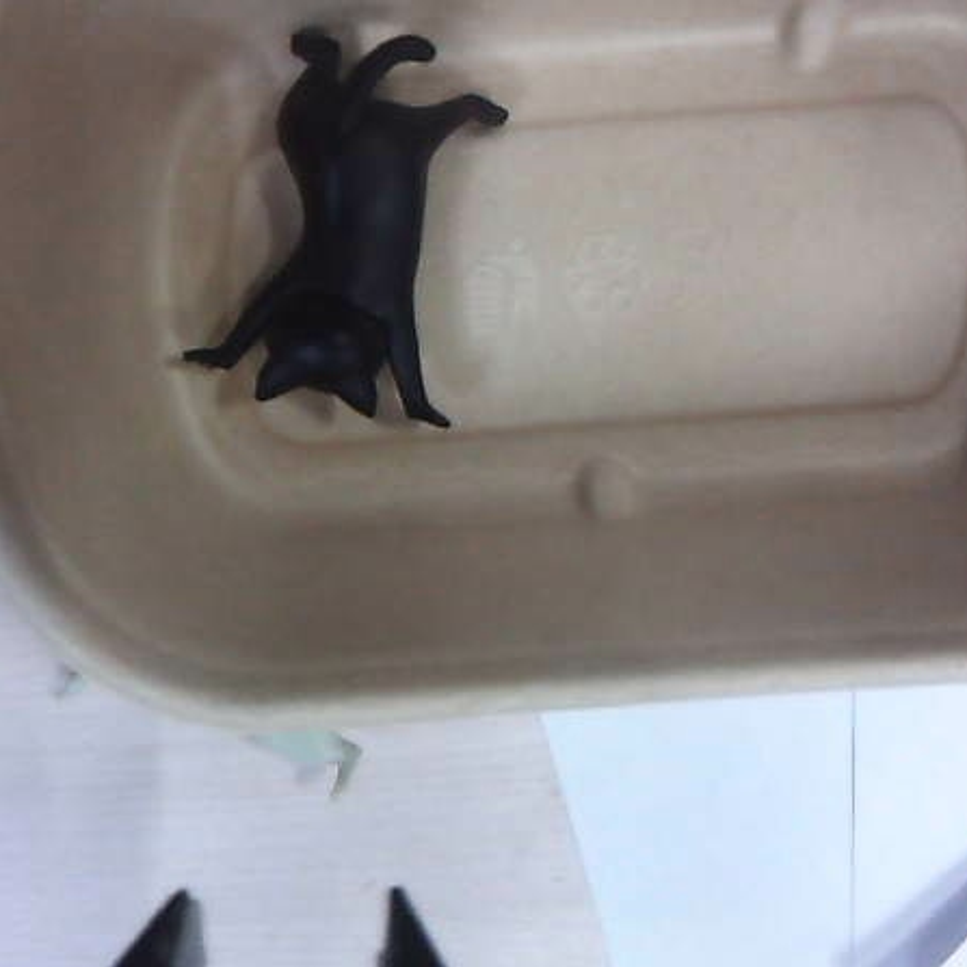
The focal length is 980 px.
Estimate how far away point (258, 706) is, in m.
0.13
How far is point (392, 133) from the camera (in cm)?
15.4
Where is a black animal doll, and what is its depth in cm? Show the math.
Position in the image: (336, 314)
Endpoints: (317, 388), (382, 43)
Apparent span = sqrt((382 - 317)^2 + (388 - 43)^2) = 351 px
Physical span: about 5.4 cm
Distance from the camera = focal length * physical span / apparent span = 980 * 5.4 / 351 = 15.1 cm
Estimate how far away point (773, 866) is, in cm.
19.0
